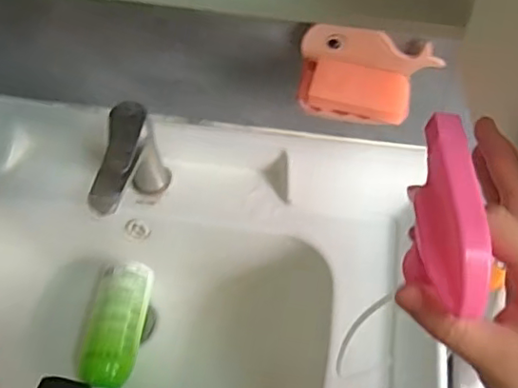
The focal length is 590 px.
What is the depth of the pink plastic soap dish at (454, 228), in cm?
26.4
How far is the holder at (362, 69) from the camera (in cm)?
66.2
